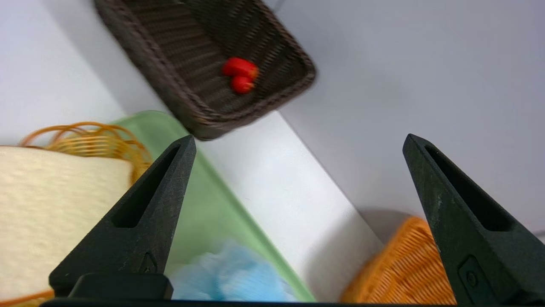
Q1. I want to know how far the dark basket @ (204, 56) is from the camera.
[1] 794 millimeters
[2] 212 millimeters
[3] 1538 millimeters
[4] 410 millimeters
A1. [4]

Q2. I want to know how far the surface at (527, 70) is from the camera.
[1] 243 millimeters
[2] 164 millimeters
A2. [1]

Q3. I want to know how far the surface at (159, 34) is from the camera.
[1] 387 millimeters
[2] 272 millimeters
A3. [1]

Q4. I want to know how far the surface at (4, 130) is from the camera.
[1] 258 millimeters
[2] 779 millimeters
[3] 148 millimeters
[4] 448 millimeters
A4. [1]

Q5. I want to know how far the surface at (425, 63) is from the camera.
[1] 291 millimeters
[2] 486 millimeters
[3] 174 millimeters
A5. [1]

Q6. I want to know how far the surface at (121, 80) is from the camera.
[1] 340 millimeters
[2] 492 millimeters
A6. [1]

